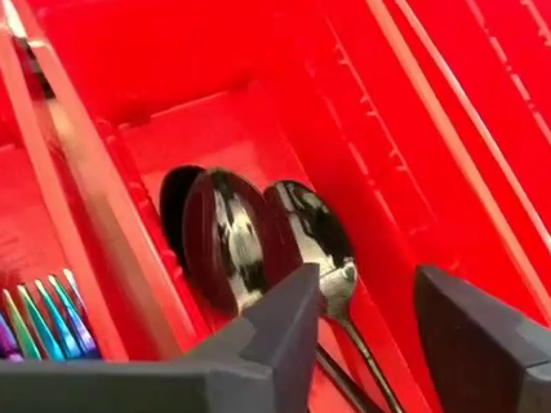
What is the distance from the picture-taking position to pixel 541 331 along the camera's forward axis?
0.209 feet

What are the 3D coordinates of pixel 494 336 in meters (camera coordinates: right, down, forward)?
(0.035, 0.021, 0.063)

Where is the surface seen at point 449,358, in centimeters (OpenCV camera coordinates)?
(3.1, 2.7, 7.1)

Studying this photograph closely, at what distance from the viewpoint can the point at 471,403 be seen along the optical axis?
0.207 feet

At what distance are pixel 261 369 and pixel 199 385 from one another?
23 millimetres

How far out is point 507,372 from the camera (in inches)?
2.23

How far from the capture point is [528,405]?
0.160 ft

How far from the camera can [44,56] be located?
0.337 feet

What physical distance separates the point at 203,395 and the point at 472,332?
0.048m

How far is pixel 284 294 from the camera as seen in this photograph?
0.275ft

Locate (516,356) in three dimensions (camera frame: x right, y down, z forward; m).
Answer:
(0.035, 0.022, 0.057)

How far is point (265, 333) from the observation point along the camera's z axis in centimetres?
6.8

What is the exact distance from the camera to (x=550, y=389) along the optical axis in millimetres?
46

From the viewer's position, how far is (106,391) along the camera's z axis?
1.44 inches
